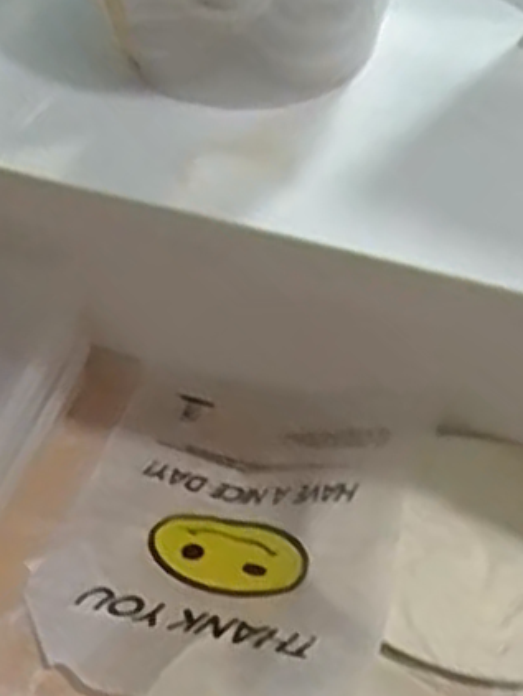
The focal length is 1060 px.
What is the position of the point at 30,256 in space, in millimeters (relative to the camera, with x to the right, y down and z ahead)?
(-146, -58, 668)

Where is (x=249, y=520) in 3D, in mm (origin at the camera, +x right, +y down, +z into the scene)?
(-7, 100, 619)

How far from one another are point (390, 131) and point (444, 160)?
0.026m

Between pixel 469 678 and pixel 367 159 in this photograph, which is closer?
pixel 367 159

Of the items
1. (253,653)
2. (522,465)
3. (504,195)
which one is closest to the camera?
(504,195)

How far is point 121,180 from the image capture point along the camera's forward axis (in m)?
0.428

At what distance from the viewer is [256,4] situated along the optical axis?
410 millimetres

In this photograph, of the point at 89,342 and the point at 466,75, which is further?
the point at 89,342

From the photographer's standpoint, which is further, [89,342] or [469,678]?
[89,342]

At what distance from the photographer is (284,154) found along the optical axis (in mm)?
433

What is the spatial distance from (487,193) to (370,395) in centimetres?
24.2

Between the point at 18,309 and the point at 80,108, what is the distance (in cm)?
24.1

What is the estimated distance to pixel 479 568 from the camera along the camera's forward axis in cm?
57.8

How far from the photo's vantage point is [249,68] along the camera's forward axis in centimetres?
45.0

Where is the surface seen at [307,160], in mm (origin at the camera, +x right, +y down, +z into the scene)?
(19, -76, 430)

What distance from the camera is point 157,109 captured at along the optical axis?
0.453m

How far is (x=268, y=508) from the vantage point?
24.46 inches

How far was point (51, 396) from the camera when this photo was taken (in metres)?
0.626

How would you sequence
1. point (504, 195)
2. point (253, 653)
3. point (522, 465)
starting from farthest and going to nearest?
1. point (522, 465)
2. point (253, 653)
3. point (504, 195)

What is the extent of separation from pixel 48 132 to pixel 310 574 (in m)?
0.273

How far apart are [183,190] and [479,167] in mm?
120

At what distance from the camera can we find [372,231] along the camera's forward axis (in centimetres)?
41.5

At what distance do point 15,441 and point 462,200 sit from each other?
29.0cm
